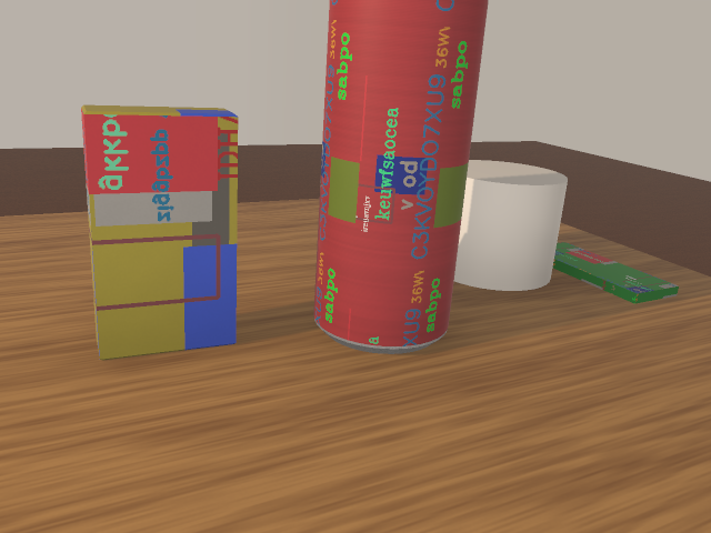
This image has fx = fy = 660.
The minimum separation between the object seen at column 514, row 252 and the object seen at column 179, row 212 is 11.9 centimeters.
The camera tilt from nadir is 71°.
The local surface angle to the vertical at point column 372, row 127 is 0°.
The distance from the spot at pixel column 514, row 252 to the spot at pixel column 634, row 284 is 6.3 centimeters.
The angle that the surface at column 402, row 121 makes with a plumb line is 0°.
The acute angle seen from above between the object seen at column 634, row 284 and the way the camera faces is 30°.
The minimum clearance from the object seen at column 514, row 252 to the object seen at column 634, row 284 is 0.5 centimeters.
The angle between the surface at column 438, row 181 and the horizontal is 90°.
